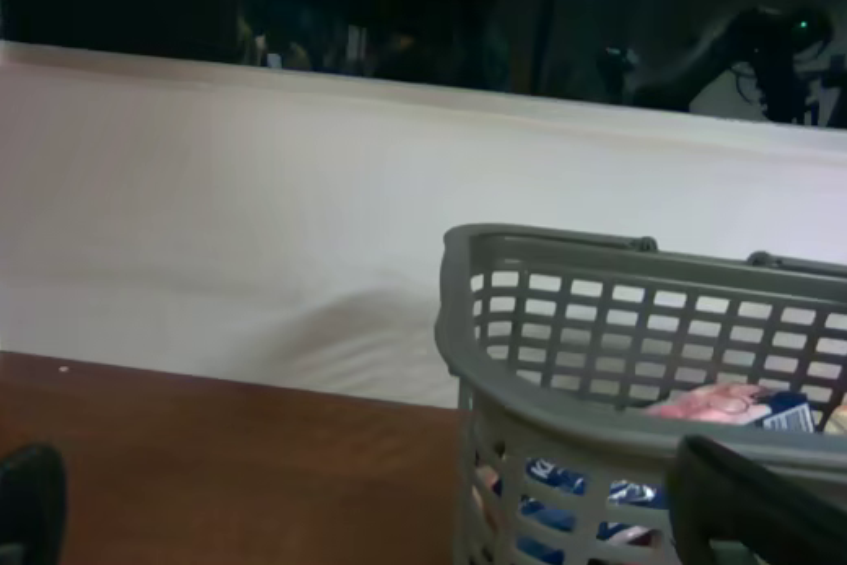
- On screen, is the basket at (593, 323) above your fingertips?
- yes
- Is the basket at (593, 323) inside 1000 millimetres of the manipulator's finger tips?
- yes
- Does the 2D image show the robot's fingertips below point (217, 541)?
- no
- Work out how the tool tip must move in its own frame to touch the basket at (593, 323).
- 169 millimetres right, 165 millimetres down, 332 millimetres forward
